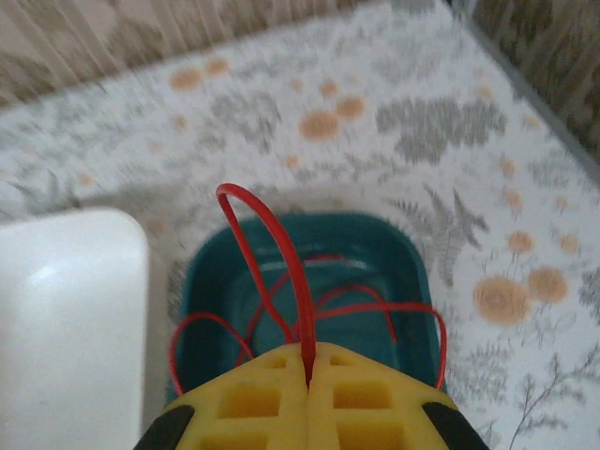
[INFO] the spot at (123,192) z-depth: 37 cm
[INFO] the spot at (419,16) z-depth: 45 cm
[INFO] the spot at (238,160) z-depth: 38 cm
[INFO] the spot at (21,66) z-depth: 42 cm
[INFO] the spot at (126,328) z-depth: 30 cm
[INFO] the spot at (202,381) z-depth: 25 cm
